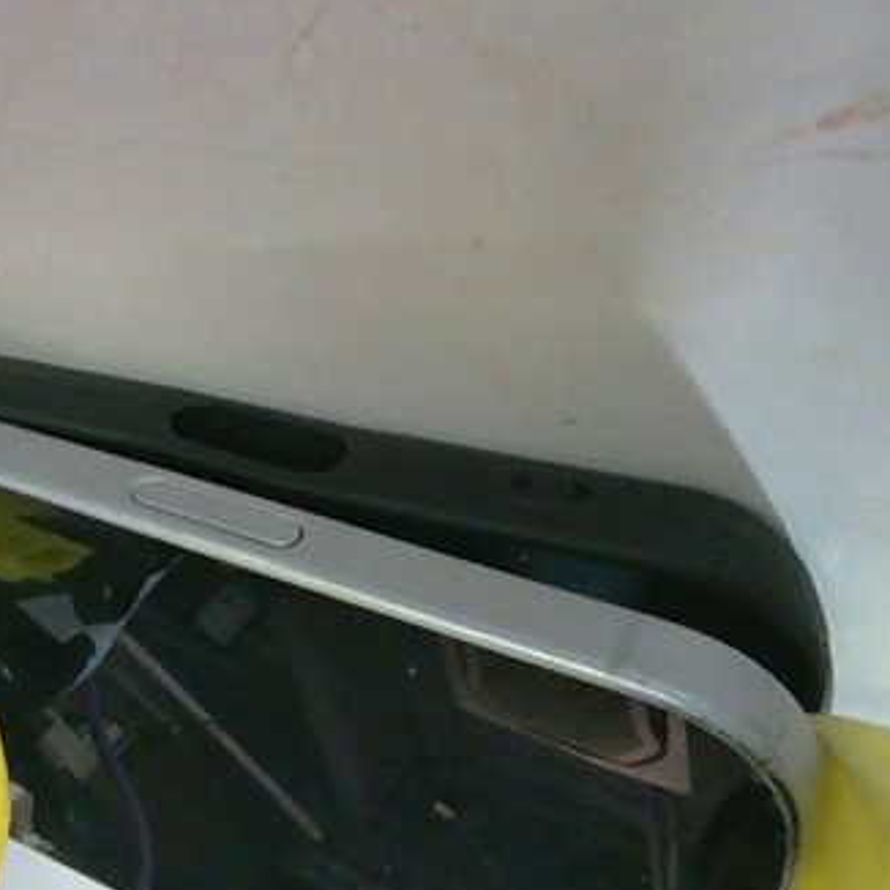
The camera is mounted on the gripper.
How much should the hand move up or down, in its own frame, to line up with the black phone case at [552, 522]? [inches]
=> 0.8 up
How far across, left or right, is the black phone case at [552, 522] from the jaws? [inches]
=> 0.5 to the right
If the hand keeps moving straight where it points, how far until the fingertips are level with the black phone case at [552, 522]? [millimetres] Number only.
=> 6
